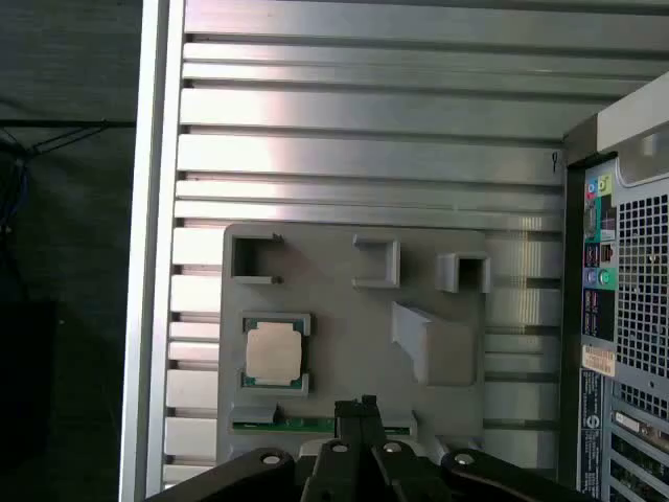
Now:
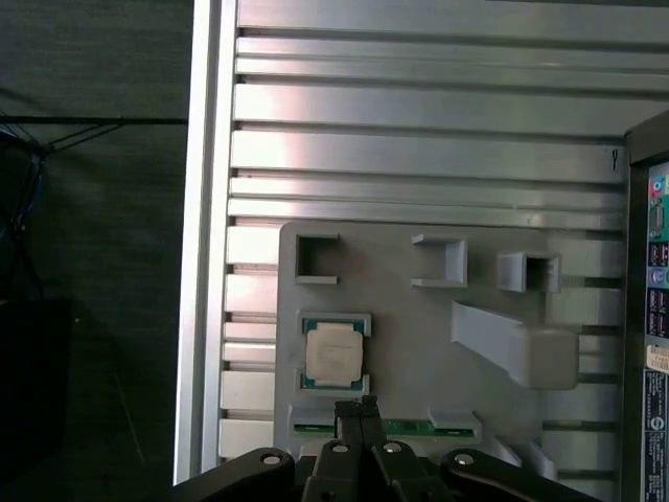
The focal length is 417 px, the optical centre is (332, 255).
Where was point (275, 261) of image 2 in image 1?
[220, 262]
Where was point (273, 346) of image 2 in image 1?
[217, 345]
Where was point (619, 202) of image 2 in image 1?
[558, 203]
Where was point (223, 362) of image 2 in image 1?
[169, 361]
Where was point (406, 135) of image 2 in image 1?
[349, 138]
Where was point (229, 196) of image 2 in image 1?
[176, 198]
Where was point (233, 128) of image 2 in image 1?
[180, 131]
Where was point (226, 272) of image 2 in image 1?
[172, 273]
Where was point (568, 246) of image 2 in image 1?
[508, 247]
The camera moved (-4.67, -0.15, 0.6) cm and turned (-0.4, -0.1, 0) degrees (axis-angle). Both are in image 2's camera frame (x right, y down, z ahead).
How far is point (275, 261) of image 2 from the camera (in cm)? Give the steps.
In image 1: (220, 262)
Lens distortion: small
Corrected for the turn = (220, 262) rotated by (0.4, 0.1, 0) degrees = (221, 259)
Parallax in x = 221 − 275 = -54 px
Pixels from centre = 221 − 332 = -111 px
Depth = (focal length × move right − pixels from centre × move ahead) / parallax = (417 × (-4.67) − (-111) × 0.6) / (-54) = (-1947.39 − (-66.6)) / (-54) = -1880.79 / (-54) = 34.8 cm
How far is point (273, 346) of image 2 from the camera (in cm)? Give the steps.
In image 1: (217, 345)
Lens distortion: small
Corrected for the turn = (217, 345) rotated by (0.4, 0.1, 0) degrees = (218, 342)
Parallax in x = 218 − 273 = -55 px
Pixels from centre = 218 − 332 = -114 px
Depth = (focal length × move right − pixels from centre × move ahead) / parallax = (417 × (-4.67) − (-114) × 0.6) / (-55) = (-1947.39 − (-68.4)) / (-55) = -1878.99 / (-55) = 34.2 cm
